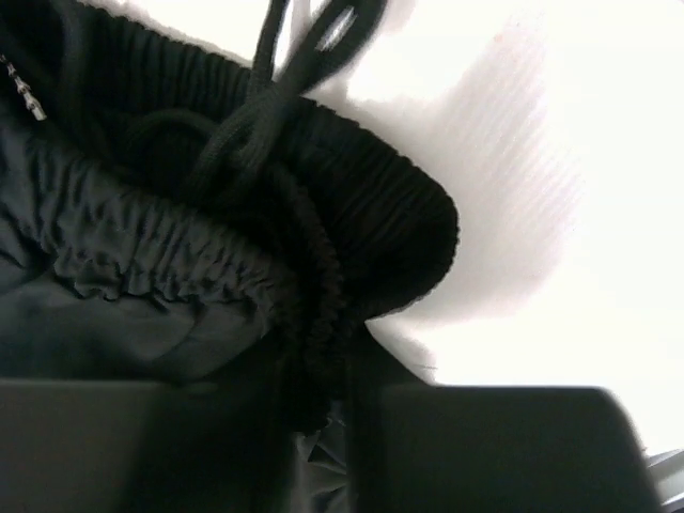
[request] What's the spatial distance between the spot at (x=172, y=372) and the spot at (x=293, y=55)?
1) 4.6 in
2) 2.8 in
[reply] 1
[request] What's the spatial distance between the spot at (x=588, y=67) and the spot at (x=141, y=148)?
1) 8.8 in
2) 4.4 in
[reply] 2
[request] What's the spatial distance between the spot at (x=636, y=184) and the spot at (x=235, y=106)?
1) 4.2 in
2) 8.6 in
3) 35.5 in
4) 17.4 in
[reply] 1
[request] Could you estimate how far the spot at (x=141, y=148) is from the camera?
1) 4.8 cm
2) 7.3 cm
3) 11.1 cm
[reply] 3
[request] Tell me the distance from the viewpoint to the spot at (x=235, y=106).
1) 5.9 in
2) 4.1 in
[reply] 2
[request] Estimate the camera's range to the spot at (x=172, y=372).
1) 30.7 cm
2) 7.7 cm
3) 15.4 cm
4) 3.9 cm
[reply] 3
